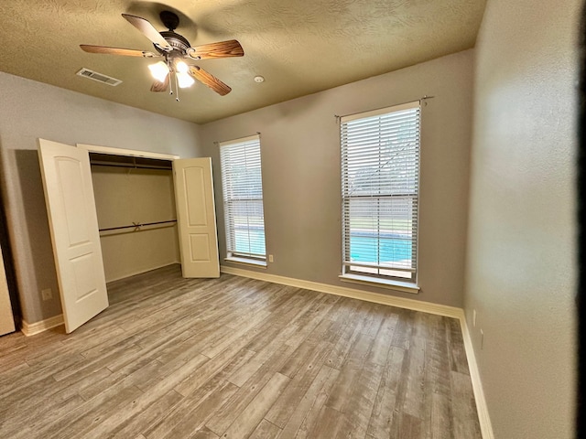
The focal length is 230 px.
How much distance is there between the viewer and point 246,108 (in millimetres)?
3490

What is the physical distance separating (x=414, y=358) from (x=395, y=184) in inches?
68.9

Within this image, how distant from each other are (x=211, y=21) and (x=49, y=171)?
2.22 m

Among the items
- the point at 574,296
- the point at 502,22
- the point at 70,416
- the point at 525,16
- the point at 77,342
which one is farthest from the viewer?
the point at 77,342

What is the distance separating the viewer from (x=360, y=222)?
2.92m

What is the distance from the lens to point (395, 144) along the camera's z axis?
2586mm

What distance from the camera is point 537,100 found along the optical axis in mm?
786

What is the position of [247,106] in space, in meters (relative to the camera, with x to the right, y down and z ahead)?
(-0.69, -1.71, 3.42)

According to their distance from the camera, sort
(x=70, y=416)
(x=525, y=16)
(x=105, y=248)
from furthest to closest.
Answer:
1. (x=105, y=248)
2. (x=70, y=416)
3. (x=525, y=16)

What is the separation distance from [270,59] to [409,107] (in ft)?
5.14

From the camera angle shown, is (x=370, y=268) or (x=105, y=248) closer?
(x=370, y=268)

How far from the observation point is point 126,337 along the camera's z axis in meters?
2.29

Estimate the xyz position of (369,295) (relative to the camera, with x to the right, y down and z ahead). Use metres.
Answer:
(0.98, 0.98, 2.90)

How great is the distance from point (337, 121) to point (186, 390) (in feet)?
10.2

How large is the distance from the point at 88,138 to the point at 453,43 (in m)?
4.24

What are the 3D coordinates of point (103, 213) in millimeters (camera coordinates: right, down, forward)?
(-3299, -103, 3922)

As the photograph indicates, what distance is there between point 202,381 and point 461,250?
2701mm

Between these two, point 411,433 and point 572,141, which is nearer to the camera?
point 572,141

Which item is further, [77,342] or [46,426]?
[77,342]

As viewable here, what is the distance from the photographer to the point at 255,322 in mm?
2490

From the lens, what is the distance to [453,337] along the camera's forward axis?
211 cm

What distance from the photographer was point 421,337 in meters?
2.13

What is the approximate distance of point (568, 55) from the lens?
1.91ft
